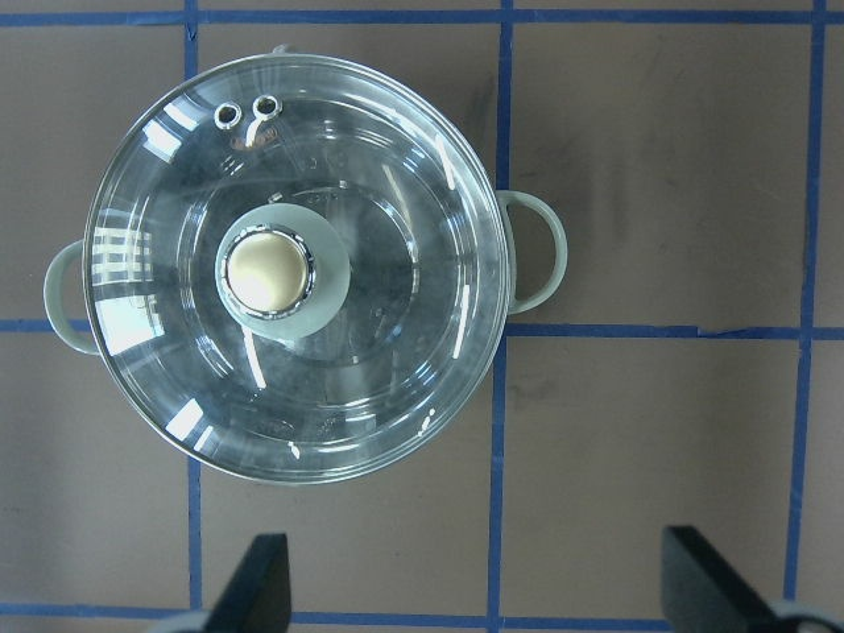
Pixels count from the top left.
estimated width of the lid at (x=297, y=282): 23.7 cm
